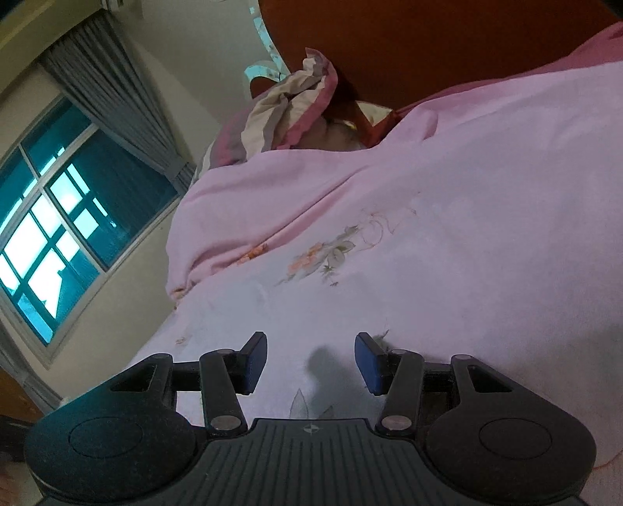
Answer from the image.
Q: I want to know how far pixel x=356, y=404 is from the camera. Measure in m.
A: about 0.132 meters
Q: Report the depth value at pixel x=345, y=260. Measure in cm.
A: about 27.7 centimeters
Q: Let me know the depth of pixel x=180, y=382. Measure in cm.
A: about 8.2 centimeters
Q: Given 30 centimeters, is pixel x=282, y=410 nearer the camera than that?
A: yes
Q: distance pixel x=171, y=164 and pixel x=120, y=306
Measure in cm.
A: about 95.9 centimeters
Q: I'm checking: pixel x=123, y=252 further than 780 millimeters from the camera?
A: yes
